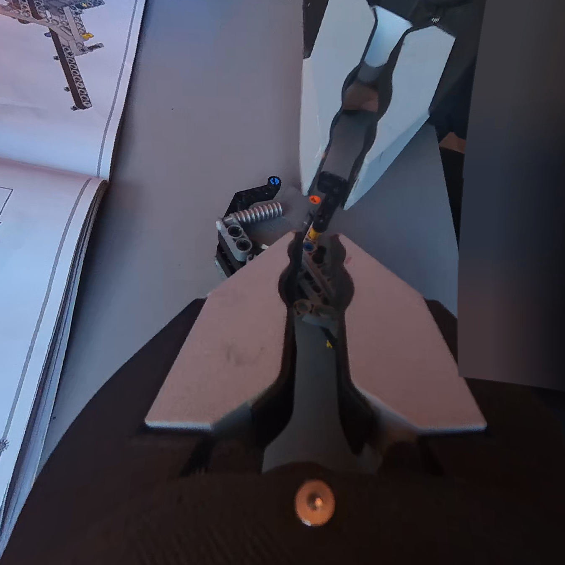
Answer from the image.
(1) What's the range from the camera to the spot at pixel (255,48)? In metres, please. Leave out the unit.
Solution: 0.263
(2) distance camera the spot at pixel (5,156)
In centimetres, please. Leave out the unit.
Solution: 17.4
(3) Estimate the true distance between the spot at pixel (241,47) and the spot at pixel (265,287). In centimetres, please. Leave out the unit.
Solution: 24.4
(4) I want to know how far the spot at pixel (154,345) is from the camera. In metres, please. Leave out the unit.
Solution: 0.086
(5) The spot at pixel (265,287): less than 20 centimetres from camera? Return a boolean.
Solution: True
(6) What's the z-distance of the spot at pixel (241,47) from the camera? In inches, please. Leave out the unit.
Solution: 10.2
